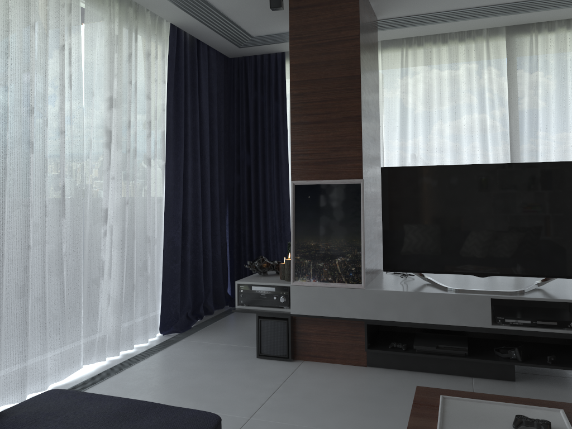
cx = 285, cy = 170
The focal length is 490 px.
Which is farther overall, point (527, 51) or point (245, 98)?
point (245, 98)

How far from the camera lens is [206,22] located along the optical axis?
411 cm

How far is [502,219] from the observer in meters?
3.08

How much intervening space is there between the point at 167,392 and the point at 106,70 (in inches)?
82.6

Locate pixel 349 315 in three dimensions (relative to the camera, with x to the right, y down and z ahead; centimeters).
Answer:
(41, 93, 316)

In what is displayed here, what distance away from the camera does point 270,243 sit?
4.91 meters

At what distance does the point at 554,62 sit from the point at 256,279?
313 centimetres

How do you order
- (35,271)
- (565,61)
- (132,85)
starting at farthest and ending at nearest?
(565,61)
(132,85)
(35,271)

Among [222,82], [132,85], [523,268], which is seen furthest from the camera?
[222,82]

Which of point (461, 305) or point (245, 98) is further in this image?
point (245, 98)

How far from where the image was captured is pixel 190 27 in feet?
13.8

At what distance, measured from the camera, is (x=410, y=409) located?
2535 mm

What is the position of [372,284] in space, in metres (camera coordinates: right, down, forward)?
(0.59, 0.77, 3.32)

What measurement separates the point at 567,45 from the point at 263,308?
3360 millimetres

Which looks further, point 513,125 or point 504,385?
point 513,125

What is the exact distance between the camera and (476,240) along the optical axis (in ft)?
10.2

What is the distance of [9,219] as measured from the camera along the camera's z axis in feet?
8.81

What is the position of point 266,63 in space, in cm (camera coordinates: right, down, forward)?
(-20, -108, 501)

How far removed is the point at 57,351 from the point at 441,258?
2424 millimetres

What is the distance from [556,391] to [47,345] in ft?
9.44

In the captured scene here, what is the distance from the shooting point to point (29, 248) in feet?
8.90

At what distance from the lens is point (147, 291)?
3728 millimetres

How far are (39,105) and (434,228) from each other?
2538 mm
